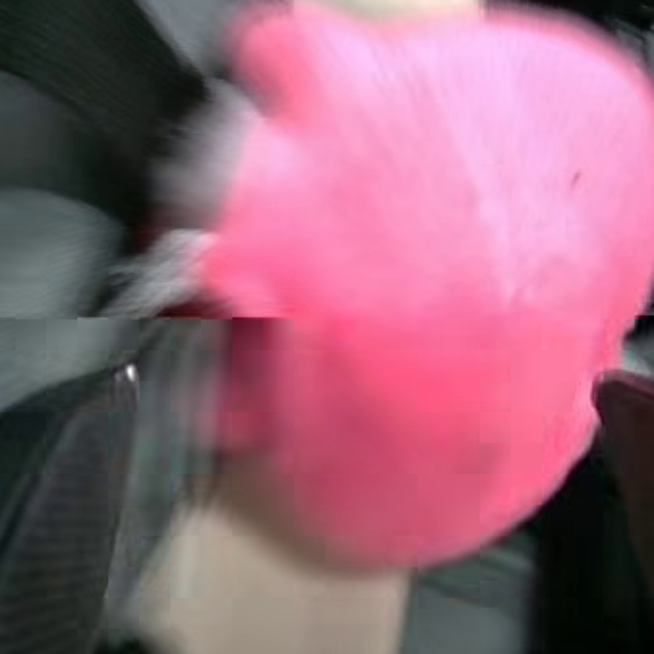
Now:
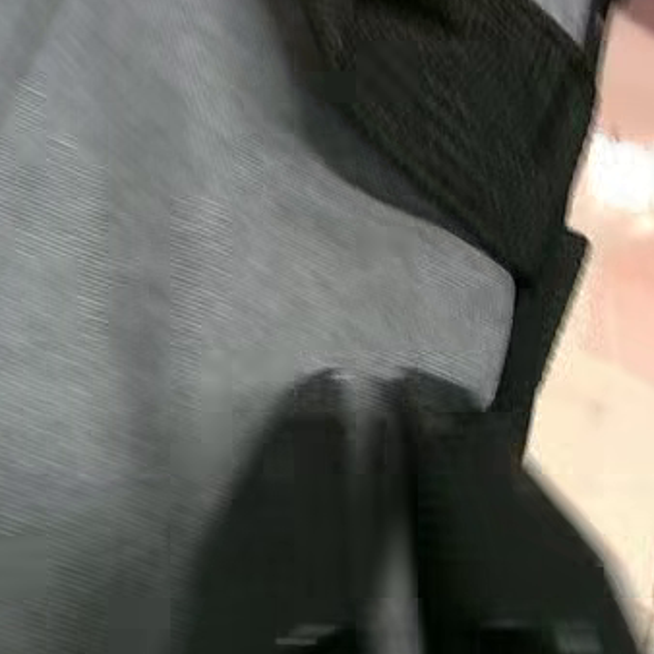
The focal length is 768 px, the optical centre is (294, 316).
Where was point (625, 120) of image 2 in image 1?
out of view
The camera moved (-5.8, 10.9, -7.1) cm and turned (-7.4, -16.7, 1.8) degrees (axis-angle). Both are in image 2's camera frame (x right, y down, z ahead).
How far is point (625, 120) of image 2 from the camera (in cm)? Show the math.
Match in image 1: out of view, so can't triangulate
Estimated depth ≈ 16.6 cm
